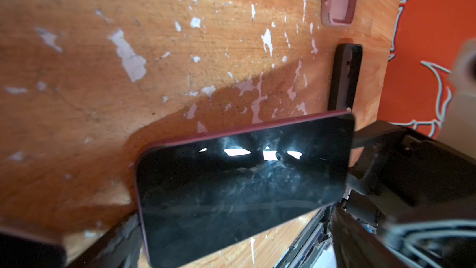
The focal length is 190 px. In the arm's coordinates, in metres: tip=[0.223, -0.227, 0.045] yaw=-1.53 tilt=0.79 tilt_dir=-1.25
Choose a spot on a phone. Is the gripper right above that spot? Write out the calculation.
Phone: pixel (244, 192)
Where the gripper would land: (210, 204)
Gap right in the image ≈ 0.020 m
Gap up in the image ≈ 0.000 m
Image right, in the arm's axes = (cos(yaw), sin(yaw)) = (cos(-1.53), sin(-1.53)) = (0.041, -0.999)
Image up, in the arm's axes = (-sin(yaw), cos(yaw)) = (0.999, 0.041)
Move = gap right × image right + gap up × image up = 0.020 × (0.041, -0.999) + 0.000 × (0.999, 0.041) = (0.001, -0.020) m
New position = tip + move = (0.223, -0.227) + (0.001, -0.020) = (0.224, -0.247) m
Distance to move = √(0.001² + (-0.020)²) = 0.02002 m
Lined up (within 0.02 m)? 0.02002 ≥ 0.02, so no
